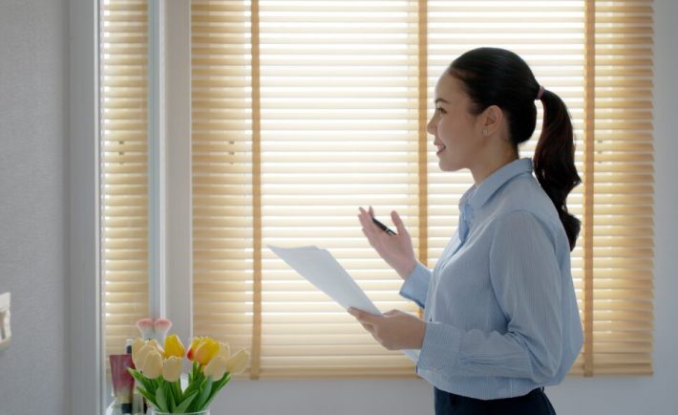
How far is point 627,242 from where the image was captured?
119 inches

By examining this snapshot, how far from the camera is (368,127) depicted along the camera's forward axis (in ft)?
9.66

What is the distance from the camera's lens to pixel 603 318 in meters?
3.01

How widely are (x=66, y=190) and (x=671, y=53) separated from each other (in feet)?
8.21

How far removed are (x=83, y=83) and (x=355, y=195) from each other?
5.08 feet

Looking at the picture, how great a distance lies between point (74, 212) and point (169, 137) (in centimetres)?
141

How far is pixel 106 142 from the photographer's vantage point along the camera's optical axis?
6.00 ft

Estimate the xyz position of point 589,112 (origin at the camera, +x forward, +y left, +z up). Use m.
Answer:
(2.98, -0.99, 0.38)

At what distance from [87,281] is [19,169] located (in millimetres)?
373

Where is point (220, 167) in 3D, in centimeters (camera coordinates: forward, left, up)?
(292, 46, 15)

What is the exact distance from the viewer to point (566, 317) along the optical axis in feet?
5.27

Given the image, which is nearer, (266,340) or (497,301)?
(497,301)

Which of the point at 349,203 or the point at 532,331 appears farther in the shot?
the point at 349,203

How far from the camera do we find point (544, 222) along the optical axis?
4.99ft

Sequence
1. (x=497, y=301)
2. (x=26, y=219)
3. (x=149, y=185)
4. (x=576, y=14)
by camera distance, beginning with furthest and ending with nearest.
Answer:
(x=576, y=14) → (x=149, y=185) → (x=497, y=301) → (x=26, y=219)

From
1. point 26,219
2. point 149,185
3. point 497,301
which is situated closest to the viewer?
point 26,219

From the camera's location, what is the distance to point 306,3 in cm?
295

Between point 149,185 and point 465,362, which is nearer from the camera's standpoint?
point 465,362

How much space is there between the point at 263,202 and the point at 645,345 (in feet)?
5.39

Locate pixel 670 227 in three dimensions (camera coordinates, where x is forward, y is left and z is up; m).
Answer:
(3.05, -1.35, -0.08)

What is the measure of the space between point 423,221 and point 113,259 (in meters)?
1.37

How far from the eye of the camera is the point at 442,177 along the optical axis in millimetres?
2984

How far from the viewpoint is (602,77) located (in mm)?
3027
